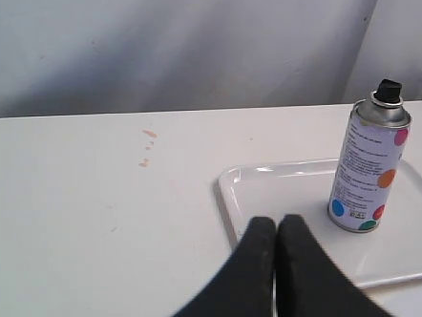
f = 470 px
required jaw opening for the spray can at (370, 171) (inches): 2.4
the spray can at (370, 171) depth (from camera) (inches): 19.2
